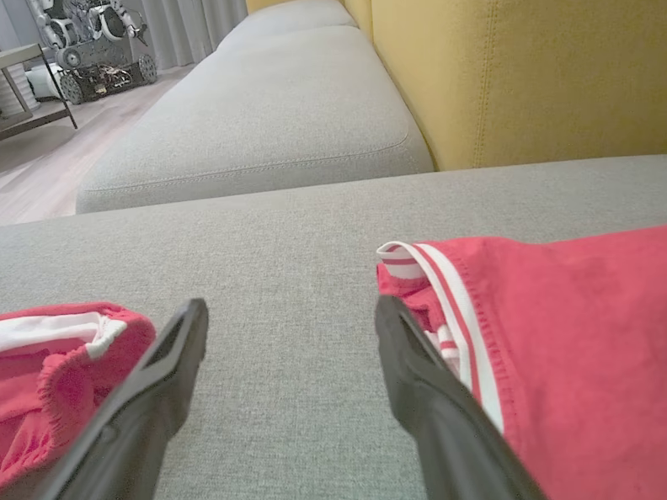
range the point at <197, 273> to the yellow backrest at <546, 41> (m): 0.426
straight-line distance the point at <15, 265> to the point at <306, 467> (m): 0.338
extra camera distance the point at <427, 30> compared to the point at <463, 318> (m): 0.450
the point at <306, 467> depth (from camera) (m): 0.174
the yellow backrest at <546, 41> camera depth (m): 0.461
